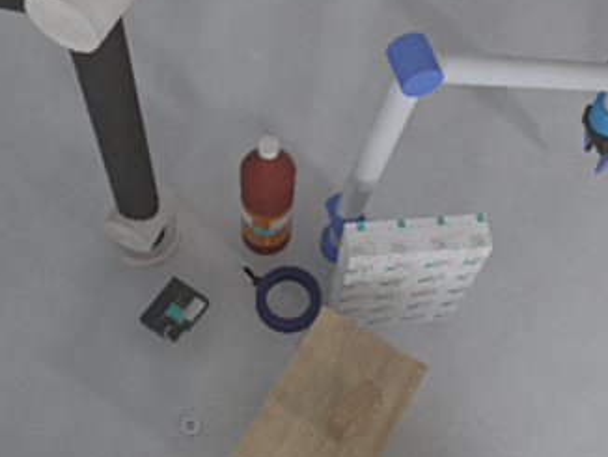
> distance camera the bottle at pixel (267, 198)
132cm.
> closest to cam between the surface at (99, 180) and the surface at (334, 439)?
The surface at (334, 439).
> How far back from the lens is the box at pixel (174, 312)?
144cm.
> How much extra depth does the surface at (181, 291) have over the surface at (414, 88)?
40cm.
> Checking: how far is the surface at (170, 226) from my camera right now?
150cm.
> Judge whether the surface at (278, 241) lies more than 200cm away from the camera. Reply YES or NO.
NO.
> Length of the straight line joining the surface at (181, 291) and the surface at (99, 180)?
28cm.
